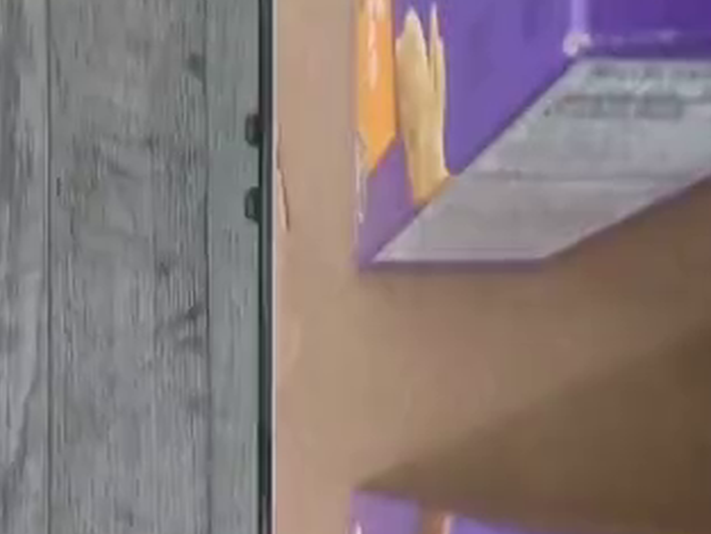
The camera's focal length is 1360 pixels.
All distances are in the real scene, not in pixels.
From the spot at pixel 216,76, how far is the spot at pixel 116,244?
Approximately 5.9 cm.

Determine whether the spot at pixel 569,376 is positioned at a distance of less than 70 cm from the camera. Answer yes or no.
Yes.

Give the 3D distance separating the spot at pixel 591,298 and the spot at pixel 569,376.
Approximately 2.1 cm.

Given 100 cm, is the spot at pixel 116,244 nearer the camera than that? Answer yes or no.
Yes.

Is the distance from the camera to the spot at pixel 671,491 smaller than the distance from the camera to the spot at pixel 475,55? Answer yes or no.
No.

